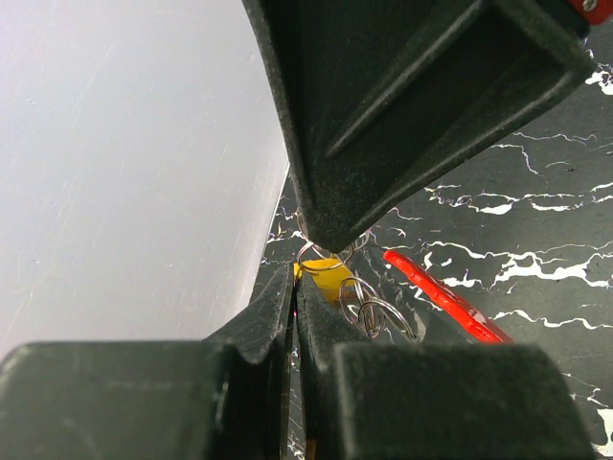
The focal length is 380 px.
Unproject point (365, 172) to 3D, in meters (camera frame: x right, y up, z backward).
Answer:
(0.018, 0.016, -0.100)

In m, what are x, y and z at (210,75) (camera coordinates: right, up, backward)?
(-0.141, 0.248, -0.590)

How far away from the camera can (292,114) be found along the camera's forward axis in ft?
0.297

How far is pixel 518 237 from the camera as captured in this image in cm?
30.7

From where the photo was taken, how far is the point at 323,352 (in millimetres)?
71

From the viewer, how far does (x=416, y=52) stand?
7.7cm

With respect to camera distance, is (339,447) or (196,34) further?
(196,34)

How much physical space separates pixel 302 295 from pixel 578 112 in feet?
1.038

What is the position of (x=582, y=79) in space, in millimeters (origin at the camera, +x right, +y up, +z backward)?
(51, 28, -67)

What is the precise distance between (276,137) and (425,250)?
0.378m

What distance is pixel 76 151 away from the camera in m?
0.490

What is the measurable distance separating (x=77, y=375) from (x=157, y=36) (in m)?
0.621

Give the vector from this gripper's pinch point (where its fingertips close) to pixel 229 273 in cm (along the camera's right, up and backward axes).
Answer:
(-11.2, -4.7, -46.1)

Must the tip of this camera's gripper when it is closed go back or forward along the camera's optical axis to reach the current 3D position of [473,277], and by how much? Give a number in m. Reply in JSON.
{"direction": "forward", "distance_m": 0.176}

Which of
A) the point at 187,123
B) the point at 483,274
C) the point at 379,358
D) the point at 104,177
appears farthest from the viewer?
the point at 187,123

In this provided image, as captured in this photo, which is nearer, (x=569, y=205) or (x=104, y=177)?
(x=569, y=205)

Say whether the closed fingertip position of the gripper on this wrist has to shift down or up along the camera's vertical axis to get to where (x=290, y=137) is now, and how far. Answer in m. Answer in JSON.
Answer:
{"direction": "up", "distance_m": 0.043}

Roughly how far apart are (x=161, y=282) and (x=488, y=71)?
1.777 ft

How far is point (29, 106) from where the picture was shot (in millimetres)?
460

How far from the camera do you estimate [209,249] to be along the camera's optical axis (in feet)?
1.943

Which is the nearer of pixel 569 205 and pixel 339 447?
pixel 339 447

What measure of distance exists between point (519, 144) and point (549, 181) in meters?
0.048

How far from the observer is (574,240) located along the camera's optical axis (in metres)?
0.275

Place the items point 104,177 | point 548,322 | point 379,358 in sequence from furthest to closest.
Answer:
point 104,177
point 548,322
point 379,358

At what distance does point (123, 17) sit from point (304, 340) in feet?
1.955

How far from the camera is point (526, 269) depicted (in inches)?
11.56

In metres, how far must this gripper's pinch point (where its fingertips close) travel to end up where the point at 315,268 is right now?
0.010
